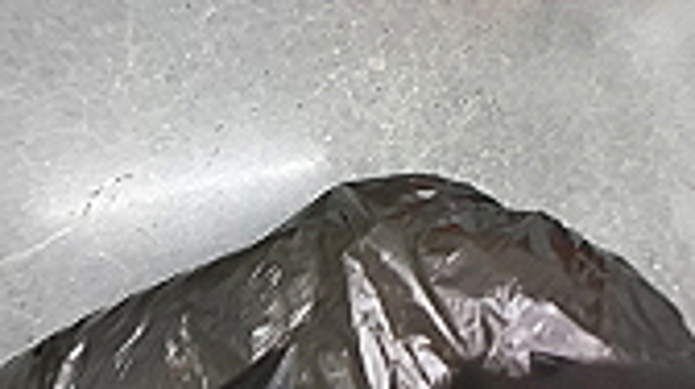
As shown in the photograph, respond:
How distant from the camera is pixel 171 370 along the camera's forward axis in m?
0.137

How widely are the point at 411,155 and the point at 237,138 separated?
7.31 inches

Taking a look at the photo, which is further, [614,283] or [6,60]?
[6,60]

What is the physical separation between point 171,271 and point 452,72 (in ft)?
1.289

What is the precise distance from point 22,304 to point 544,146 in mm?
564

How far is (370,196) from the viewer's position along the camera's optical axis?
0.190m

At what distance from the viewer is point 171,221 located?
1.000 feet

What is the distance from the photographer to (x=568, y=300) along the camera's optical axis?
5.71 inches

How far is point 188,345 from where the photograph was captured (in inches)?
5.59

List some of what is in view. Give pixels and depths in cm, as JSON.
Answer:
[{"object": "floor", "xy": [196, 188], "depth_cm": 32.0}, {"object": "trash bag", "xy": [403, 271], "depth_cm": 14.5}]

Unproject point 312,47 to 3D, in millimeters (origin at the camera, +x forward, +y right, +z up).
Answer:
(406, -38, 159)

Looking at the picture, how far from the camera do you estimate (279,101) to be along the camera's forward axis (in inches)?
14.67

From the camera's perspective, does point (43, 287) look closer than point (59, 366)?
No

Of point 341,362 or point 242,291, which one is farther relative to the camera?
point 242,291

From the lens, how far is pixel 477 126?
1.536 ft

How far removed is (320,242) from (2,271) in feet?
0.807

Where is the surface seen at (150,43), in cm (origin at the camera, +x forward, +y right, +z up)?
(33.9, -17.8, 13.7)

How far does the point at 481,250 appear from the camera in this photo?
15.4 centimetres
